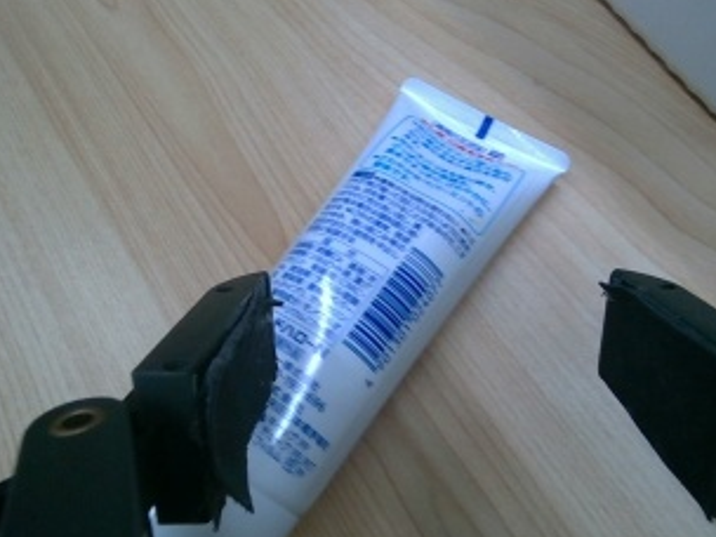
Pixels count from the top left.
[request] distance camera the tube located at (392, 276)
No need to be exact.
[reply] It's 0.13m away.
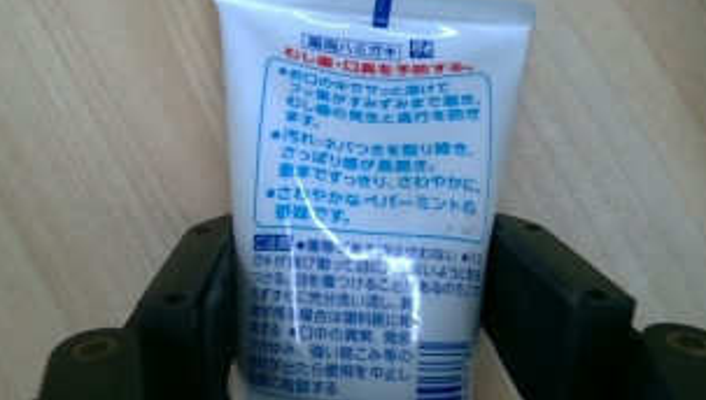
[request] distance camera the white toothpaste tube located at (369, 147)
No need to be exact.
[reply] It's 0.08m away.
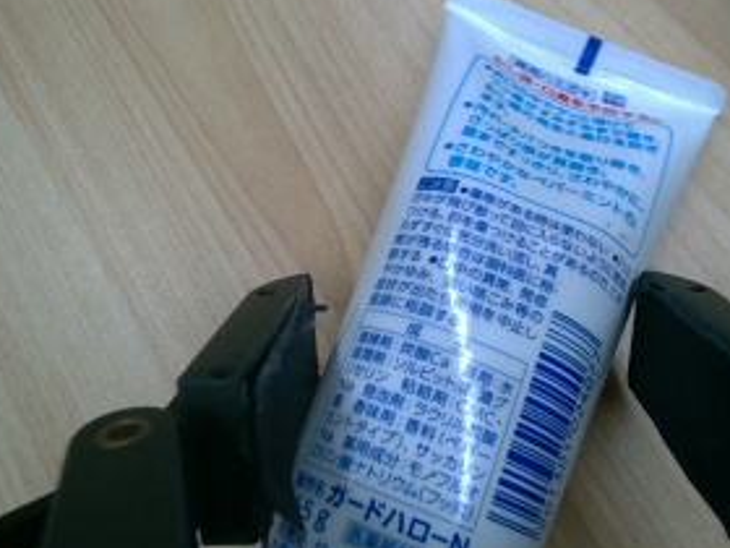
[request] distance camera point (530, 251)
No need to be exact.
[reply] It's 0.09m away.
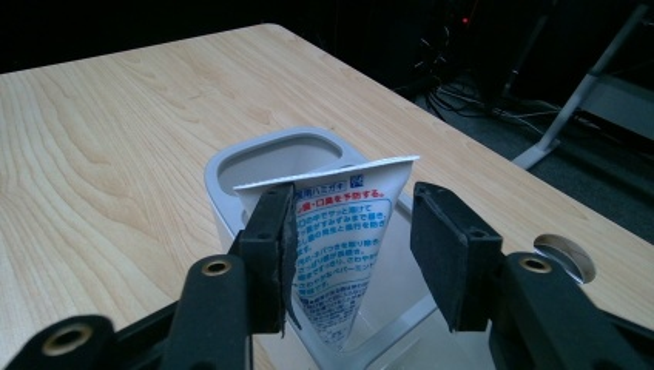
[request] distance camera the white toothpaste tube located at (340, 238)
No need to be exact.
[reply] It's 0.11m away.
